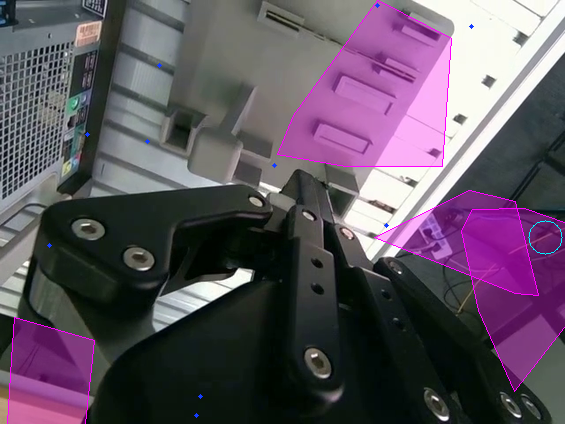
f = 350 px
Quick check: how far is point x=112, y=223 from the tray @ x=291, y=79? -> Estimated: 27.7 centimeters.
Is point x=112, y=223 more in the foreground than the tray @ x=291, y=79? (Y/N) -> Y.
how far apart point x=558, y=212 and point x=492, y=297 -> About 59.6 centimeters.
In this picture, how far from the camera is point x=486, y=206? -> Roughly 131.1 centimeters from the viewpoint.
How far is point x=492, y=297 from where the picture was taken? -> It's about 155.3 centimeters away.
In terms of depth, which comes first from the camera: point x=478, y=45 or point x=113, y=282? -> Closer: point x=113, y=282
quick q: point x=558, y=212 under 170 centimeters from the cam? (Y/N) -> Y.
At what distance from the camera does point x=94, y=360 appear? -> Roughly 6.5 centimeters from the viewpoint.
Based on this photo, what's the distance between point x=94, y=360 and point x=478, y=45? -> They're about 36.6 centimeters apart.
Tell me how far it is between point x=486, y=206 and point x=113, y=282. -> My estimate is 148.6 centimeters.
